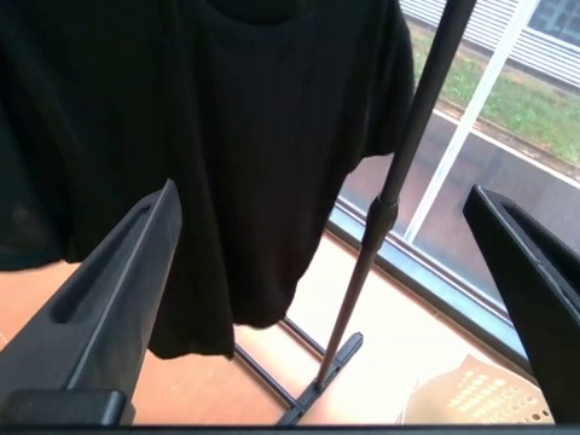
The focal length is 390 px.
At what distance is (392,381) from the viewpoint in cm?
108.5

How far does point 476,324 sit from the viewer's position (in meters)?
1.181

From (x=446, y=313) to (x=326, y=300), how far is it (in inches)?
15.25

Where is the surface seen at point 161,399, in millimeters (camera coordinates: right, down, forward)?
(-344, 489, 1045)

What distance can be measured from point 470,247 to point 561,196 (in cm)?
33.0

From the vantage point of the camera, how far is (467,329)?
119.9cm

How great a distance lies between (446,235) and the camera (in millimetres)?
1285

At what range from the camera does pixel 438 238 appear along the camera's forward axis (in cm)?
131.9

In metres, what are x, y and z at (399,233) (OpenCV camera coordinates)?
(0.393, 0.058, 1.376)

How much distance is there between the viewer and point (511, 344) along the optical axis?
1143 mm

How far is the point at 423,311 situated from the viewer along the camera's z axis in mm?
1205

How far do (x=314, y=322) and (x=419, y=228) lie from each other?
50.2 centimetres

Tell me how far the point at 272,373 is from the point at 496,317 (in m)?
0.721

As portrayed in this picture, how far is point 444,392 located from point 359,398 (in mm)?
223

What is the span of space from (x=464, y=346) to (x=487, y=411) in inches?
7.71

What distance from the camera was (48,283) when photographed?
1.225 m

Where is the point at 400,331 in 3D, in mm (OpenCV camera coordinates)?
(336, 344, 1163)

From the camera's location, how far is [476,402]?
0.996m
